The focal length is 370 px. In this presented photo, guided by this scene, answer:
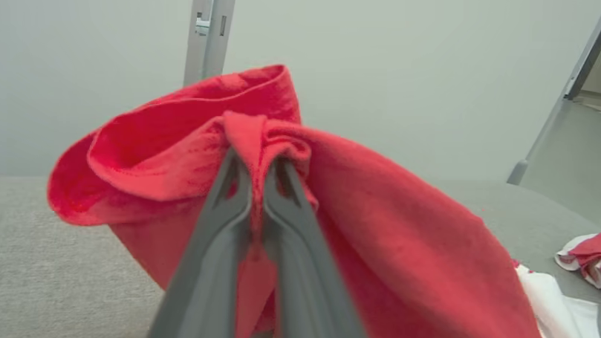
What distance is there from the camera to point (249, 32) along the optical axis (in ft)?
2.056

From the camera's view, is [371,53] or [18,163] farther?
[371,53]

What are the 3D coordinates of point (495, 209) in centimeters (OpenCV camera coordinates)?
(25.4, 5.1, 52.3)

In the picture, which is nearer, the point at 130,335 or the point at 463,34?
the point at 130,335

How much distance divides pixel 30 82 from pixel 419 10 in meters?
0.730

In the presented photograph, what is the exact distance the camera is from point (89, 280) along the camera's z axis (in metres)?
0.232

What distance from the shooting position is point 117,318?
0.216m

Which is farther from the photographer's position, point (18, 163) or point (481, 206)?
point (18, 163)

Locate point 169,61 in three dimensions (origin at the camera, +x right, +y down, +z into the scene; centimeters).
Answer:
(-22.3, -18.4, 58.2)

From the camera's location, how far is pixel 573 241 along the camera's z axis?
0.455 m

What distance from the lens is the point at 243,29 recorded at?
61.9 cm

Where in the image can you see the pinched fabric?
(245,146)

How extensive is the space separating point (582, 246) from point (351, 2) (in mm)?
506

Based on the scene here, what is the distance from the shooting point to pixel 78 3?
0.478 m

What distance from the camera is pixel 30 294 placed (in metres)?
0.208

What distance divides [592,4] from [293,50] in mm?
783

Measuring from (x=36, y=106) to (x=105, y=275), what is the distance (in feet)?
1.466

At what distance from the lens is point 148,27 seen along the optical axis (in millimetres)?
540
